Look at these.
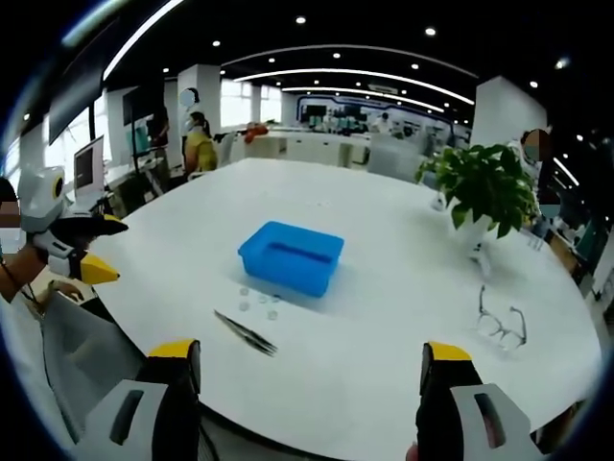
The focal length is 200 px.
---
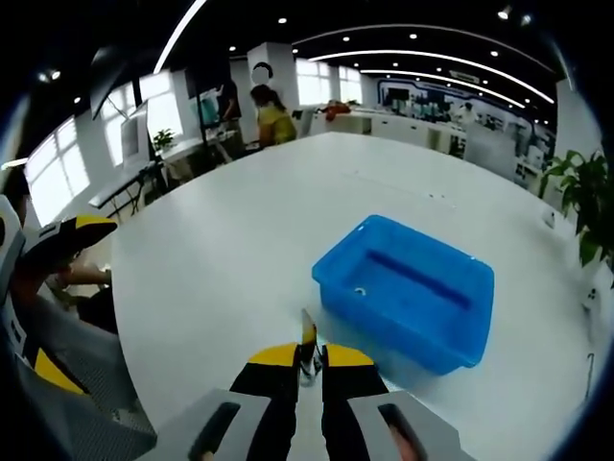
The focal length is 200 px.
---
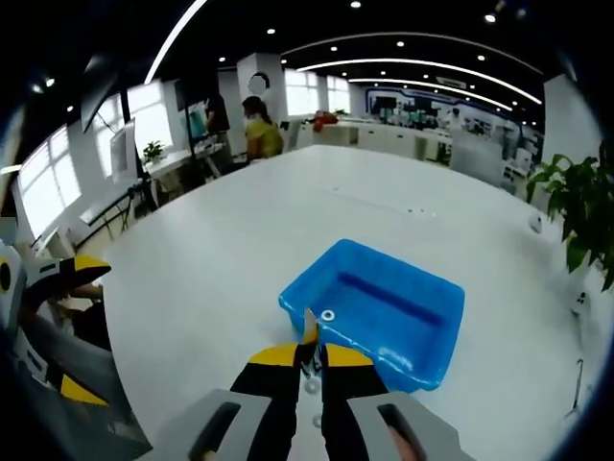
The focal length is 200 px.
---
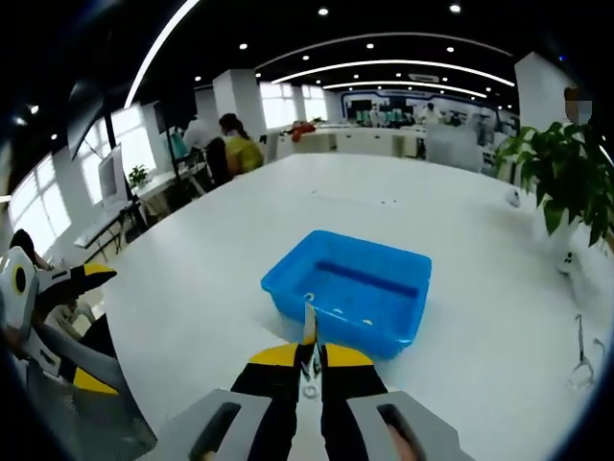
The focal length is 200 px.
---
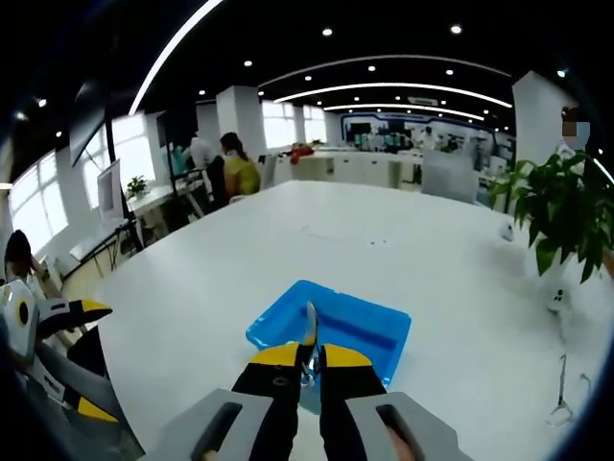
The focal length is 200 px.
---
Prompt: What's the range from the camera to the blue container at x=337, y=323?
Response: 27.9cm

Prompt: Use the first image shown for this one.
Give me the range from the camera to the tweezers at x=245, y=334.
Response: 26.8cm

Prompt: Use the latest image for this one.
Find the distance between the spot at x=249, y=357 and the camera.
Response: 23.9cm

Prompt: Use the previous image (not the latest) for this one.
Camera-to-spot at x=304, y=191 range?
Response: 58.1cm

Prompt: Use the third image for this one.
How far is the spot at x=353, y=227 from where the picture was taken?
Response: 37.5cm

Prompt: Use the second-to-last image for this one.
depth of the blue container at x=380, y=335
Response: 15.3cm

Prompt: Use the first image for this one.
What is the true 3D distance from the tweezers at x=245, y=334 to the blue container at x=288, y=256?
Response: 19.3cm

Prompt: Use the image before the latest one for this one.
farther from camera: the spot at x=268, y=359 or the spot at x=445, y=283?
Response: the spot at x=445, y=283

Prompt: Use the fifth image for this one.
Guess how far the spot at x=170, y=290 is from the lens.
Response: 36.7cm

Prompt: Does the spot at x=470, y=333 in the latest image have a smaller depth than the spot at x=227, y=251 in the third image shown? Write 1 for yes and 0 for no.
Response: 1

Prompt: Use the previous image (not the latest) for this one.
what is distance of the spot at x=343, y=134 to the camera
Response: 243.0cm

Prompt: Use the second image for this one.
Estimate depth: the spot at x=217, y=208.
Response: 40.3cm

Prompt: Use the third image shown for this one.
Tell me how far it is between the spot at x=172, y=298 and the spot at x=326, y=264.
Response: 24.0cm

